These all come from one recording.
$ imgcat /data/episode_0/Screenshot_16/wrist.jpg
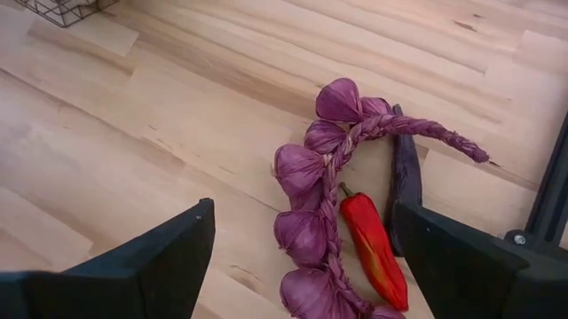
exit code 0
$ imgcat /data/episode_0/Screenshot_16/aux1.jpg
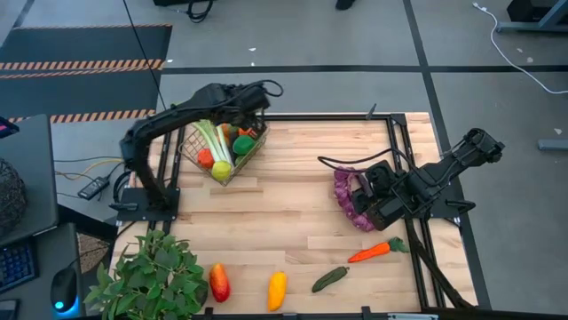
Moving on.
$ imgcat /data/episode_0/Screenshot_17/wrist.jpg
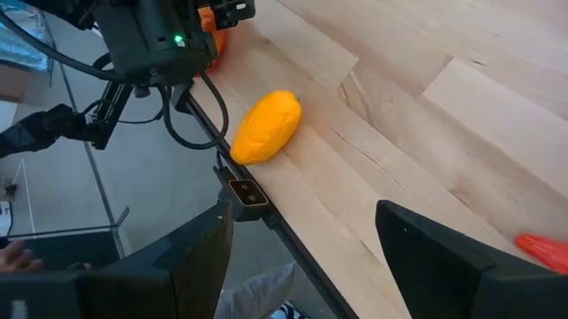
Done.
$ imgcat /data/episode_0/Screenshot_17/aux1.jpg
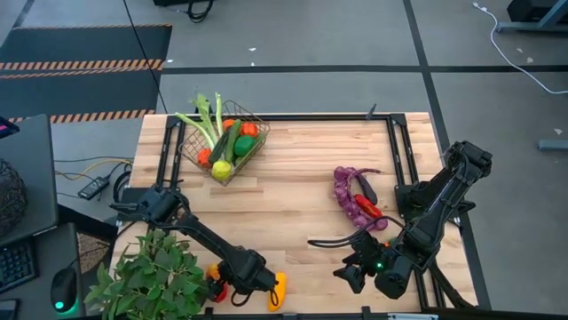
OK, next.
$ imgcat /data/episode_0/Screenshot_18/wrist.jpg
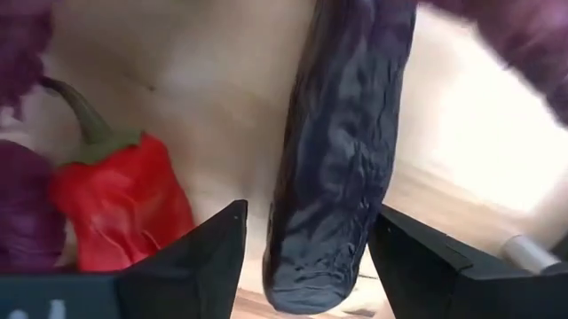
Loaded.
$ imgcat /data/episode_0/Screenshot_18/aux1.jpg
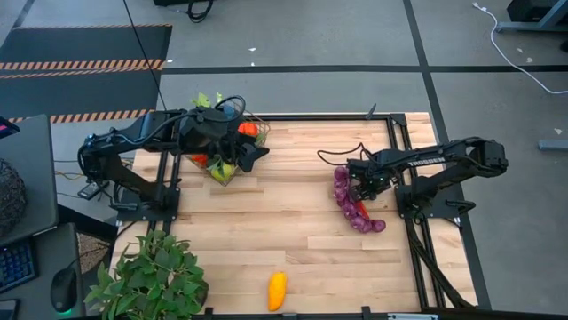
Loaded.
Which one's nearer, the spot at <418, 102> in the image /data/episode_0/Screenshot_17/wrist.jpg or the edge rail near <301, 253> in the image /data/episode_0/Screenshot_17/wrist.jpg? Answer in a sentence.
The nearer to the camera, of the spot at <418, 102> in the image /data/episode_0/Screenshot_17/wrist.jpg and the edge rail near <301, 253> in the image /data/episode_0/Screenshot_17/wrist.jpg, is the spot at <418, 102> in the image /data/episode_0/Screenshot_17/wrist.jpg.
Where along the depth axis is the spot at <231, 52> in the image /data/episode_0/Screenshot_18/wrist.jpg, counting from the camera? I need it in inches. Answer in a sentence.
The depth of the spot at <231, 52> in the image /data/episode_0/Screenshot_18/wrist.jpg is 3.9 inches.
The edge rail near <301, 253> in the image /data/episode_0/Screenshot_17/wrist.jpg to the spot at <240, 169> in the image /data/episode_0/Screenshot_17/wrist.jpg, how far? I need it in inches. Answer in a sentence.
The edge rail near <301, 253> in the image /data/episode_0/Screenshot_17/wrist.jpg and the spot at <240, 169> in the image /data/episode_0/Screenshot_17/wrist.jpg are 5.6 inches apart.
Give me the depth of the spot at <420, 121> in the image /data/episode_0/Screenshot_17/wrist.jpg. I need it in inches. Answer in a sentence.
From where the picture was taken, the spot at <420, 121> in the image /data/episode_0/Screenshot_17/wrist.jpg is about 10.6 inches away.
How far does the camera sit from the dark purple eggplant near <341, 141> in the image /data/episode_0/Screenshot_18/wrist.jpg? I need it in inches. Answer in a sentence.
The depth at the dark purple eggplant near <341, 141> in the image /data/episode_0/Screenshot_18/wrist.jpg is 3.2 inches.
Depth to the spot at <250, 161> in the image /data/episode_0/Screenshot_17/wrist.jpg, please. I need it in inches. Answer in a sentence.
The depth of the spot at <250, 161> in the image /data/episode_0/Screenshot_17/wrist.jpg is 13.7 inches.
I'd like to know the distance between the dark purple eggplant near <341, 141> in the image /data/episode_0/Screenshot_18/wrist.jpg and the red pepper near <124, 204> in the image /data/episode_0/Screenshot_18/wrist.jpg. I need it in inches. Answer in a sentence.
The actual distance between the dark purple eggplant near <341, 141> in the image /data/episode_0/Screenshot_18/wrist.jpg and the red pepper near <124, 204> in the image /data/episode_0/Screenshot_18/wrist.jpg is close to 2.7 inches.
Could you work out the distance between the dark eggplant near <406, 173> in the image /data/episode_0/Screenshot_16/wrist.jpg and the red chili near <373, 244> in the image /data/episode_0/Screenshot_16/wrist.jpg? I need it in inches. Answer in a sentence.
The straight-line distance between the dark eggplant near <406, 173> in the image /data/episode_0/Screenshot_16/wrist.jpg and the red chili near <373, 244> in the image /data/episode_0/Screenshot_16/wrist.jpg is 3.3 inches.
